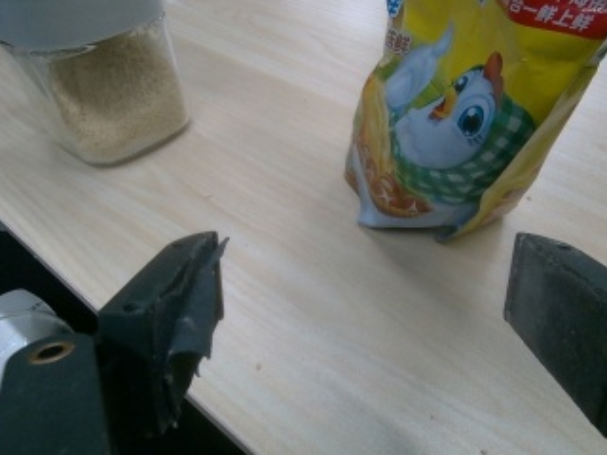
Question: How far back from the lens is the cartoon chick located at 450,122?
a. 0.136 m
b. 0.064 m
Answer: a. 0.136 m

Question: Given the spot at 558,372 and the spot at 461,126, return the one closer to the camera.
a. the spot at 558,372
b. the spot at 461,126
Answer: a. the spot at 558,372

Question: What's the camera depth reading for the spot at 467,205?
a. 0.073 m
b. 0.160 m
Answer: b. 0.160 m

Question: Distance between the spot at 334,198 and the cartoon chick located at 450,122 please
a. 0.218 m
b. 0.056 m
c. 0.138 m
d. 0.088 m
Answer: d. 0.088 m

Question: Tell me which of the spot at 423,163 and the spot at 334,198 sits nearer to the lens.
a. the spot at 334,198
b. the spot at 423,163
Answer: b. the spot at 423,163

